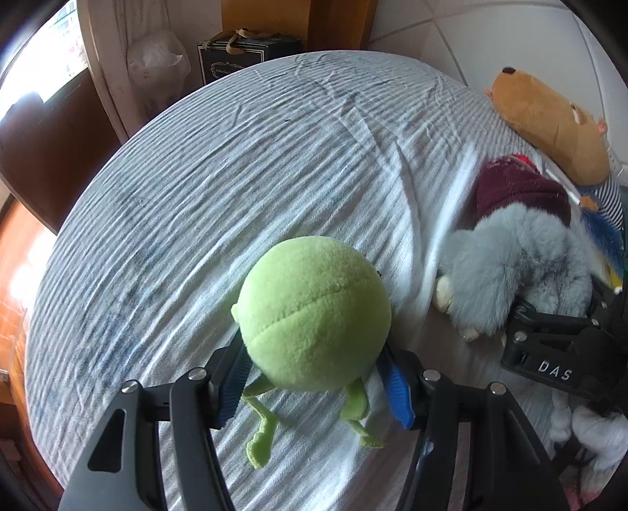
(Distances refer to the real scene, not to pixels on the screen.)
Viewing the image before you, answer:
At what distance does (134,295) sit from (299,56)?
41.9 centimetres

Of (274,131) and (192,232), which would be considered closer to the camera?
(192,232)

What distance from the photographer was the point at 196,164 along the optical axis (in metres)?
0.170

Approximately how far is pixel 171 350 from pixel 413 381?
123 millimetres

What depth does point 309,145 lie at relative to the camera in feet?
0.614

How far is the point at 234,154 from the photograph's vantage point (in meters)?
0.177

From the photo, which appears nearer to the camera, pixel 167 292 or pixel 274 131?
pixel 167 292

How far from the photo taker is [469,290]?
114 mm

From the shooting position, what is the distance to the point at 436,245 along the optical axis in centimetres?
15.4

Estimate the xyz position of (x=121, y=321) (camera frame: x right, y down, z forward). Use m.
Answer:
(-0.123, 0.037, 0.116)

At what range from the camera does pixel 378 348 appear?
89 mm

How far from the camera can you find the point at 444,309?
131 mm

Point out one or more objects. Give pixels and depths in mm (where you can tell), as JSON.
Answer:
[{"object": "round green plush toy", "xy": [314, 314], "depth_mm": 79}, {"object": "striped bed sheet", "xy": [235, 177], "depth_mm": 167}, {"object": "dark box", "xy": [243, 51]}]

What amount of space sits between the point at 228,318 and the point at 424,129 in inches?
10.52

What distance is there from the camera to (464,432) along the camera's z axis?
0.103 meters

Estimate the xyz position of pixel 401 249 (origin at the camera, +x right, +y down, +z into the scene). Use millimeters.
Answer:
(59, -9, 152)

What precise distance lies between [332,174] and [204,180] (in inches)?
3.87

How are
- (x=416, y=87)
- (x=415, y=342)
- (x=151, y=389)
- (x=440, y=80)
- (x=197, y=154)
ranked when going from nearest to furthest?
(x=151, y=389)
(x=415, y=342)
(x=197, y=154)
(x=416, y=87)
(x=440, y=80)
